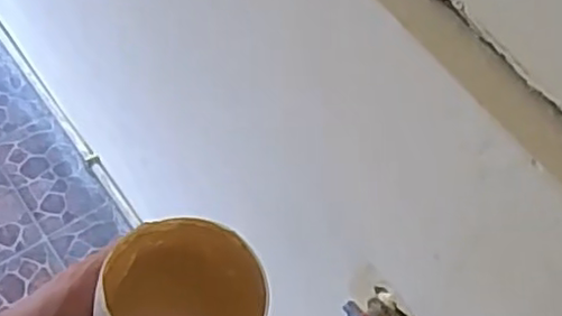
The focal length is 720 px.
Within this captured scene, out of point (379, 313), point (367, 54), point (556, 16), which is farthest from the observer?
point (367, 54)

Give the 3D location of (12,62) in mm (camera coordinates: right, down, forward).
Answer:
(-695, -249, 1852)

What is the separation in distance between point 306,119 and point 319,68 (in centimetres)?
11.9

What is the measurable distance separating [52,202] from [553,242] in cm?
137.3

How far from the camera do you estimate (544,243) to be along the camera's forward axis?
47.8 centimetres

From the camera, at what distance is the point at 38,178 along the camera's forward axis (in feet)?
5.490

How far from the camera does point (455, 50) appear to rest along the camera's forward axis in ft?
1.629

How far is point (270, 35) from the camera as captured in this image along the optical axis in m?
1.488

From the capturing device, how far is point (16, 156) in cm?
171.5

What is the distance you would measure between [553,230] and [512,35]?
128mm

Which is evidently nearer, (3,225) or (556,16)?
(556,16)

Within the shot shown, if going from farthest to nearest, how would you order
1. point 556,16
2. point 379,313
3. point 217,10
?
point 217,10 → point 379,313 → point 556,16

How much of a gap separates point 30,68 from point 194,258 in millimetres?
1552

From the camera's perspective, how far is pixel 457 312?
632 millimetres

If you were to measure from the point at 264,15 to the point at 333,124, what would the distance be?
266 millimetres

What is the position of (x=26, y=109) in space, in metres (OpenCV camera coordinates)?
(-0.633, -0.121, 1.773)

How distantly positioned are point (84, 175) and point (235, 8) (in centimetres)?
54.0

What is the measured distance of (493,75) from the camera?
1.602ft

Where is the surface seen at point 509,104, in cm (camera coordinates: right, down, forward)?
(14.9, -3.5, 47.8)

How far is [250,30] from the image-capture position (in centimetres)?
151.2

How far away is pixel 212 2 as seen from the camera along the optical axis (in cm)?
151.1

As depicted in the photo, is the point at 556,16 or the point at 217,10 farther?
the point at 217,10
